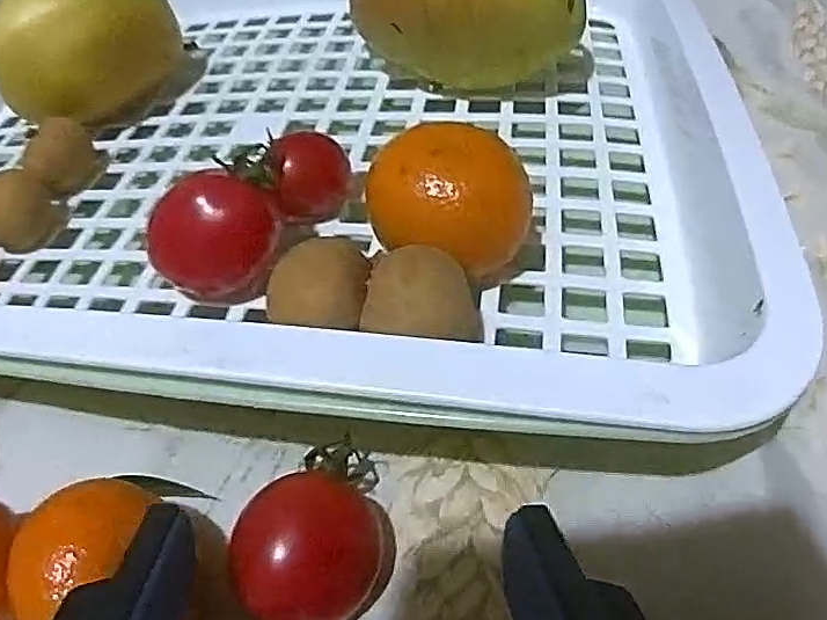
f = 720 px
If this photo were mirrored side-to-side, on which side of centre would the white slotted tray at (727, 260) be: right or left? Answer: left
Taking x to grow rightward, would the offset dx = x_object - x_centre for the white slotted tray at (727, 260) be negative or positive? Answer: positive
